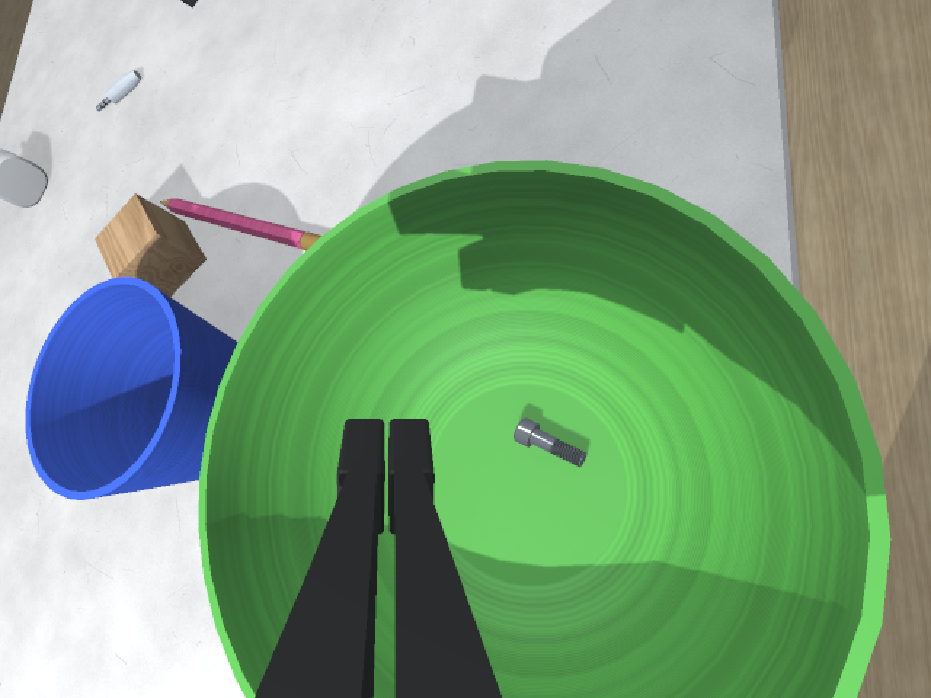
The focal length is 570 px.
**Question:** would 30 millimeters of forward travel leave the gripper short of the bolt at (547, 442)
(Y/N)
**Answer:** Y

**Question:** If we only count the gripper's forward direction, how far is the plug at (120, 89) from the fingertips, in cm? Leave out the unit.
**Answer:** 30.8

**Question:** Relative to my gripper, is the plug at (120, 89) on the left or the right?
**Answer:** left

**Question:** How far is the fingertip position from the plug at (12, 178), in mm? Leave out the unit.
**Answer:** 389

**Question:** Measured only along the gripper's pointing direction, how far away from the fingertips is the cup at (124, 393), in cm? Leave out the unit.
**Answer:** 12.2

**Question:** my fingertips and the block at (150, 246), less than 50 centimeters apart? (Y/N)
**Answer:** Y

